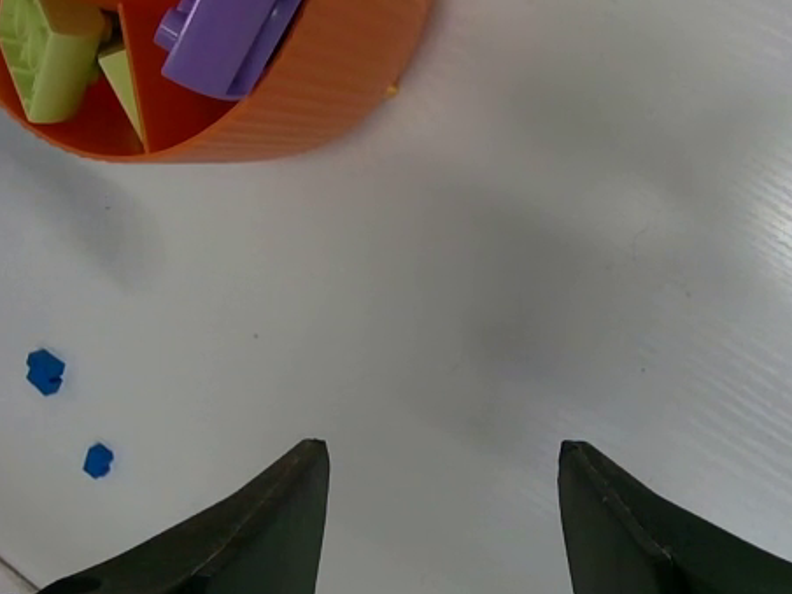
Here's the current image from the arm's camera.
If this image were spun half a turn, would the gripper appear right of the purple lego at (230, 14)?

no

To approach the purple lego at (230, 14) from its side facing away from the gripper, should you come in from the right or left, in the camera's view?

left

